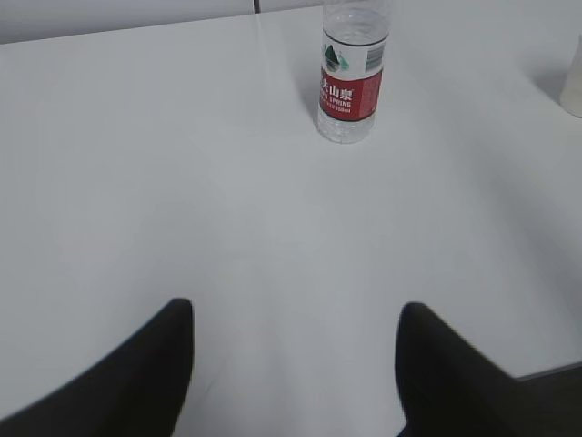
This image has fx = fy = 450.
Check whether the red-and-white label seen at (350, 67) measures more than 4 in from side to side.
nope
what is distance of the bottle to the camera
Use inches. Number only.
15.2
